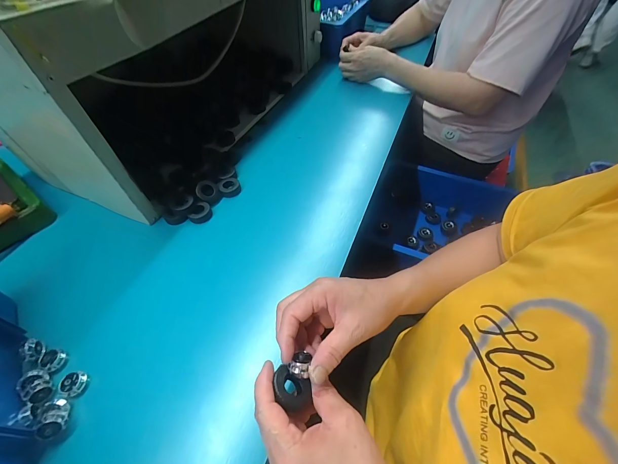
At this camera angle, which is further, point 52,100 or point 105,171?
point 105,171

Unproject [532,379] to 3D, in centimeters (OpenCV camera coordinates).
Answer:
(13.8, 9.1, 17.5)

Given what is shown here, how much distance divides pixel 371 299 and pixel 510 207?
214 mm

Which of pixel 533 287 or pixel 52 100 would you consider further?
pixel 52 100

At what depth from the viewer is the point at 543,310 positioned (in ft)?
0.618

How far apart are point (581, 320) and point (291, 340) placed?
202 millimetres

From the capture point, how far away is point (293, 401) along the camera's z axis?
0.793 ft

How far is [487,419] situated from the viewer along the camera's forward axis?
0.185m

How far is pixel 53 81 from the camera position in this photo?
305 mm

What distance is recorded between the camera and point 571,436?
14.7cm

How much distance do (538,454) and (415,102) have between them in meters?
0.776

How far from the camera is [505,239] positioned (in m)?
0.327

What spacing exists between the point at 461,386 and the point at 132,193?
1.534ft

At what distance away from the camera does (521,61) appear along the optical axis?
0.545 meters

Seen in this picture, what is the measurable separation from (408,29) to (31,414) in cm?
112.6

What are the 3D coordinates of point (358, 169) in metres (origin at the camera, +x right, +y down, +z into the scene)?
(0.139, -0.174, 0.789)

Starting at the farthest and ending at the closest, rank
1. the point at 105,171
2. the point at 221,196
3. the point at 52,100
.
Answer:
the point at 221,196, the point at 105,171, the point at 52,100

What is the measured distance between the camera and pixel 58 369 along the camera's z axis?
1.083ft

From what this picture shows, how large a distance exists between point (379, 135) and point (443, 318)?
2.014ft

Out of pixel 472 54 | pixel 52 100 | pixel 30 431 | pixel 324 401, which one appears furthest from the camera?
pixel 472 54

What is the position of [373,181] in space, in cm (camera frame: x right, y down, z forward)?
(17.6, -14.0, 77.7)

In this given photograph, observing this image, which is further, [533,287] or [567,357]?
[533,287]

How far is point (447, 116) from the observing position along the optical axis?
0.757 m
